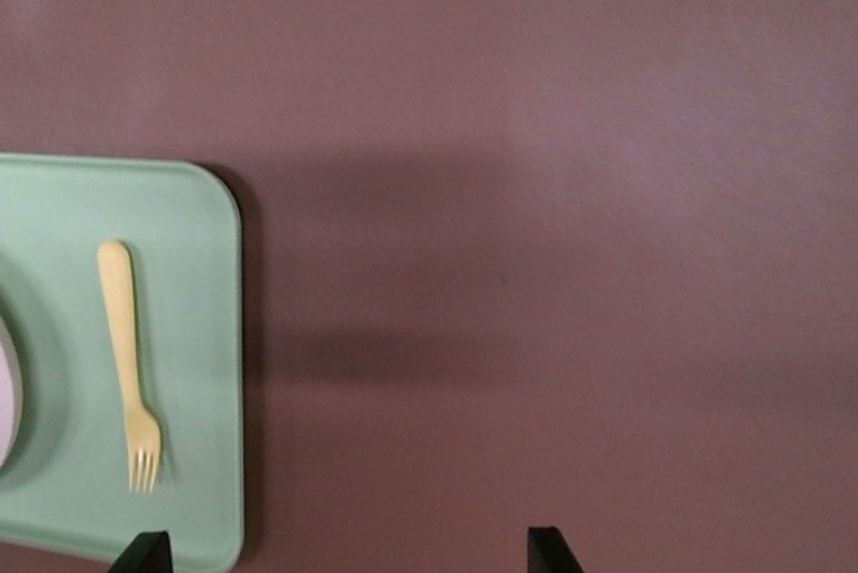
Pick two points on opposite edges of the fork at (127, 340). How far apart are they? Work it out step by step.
Physical span ≈ 16.6 cm
Edges: (114, 241), (149, 492)
Span in the image = √((149 − 114)² + (492 − 241)²) = 253 px
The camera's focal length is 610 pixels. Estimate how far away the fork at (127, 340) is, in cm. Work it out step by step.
Distance = focal length × physical span ÷ span in the image = 610 × 16.6 ÷ 253 = 40.0 cm
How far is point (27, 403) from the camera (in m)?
0.403
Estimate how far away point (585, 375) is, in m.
0.326
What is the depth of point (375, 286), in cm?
33.8
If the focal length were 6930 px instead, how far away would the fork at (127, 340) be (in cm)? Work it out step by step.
Distance = focal length × physical span ÷ span in the image = 6930 × 16.6 ÷ 253 = 454.7 cm
